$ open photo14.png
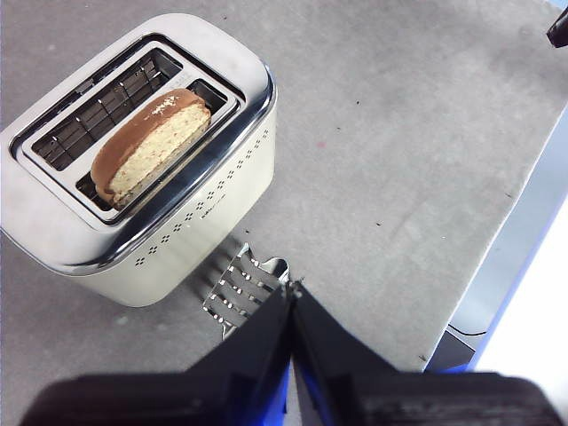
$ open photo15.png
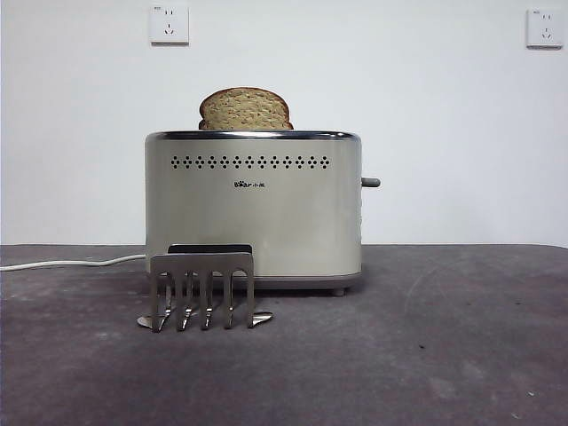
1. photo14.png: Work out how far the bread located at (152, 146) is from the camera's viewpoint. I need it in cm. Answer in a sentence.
Looking through the camera, the bread located at (152, 146) is about 29.2 centimeters away.
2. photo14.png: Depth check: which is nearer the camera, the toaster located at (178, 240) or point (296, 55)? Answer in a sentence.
Of the two, the toaster located at (178, 240) and point (296, 55), the one nearest the camera is the toaster located at (178, 240).
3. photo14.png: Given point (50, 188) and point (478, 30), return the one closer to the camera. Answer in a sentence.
Measured from the camera, the closer of point (50, 188) and point (478, 30) is point (50, 188).
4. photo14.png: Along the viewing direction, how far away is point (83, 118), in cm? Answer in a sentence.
From the look of it, point (83, 118) is 35.6 centimeters from the camera.
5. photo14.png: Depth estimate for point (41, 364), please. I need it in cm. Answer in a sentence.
Point (41, 364) appears at a camera distance of 43.2 centimeters.
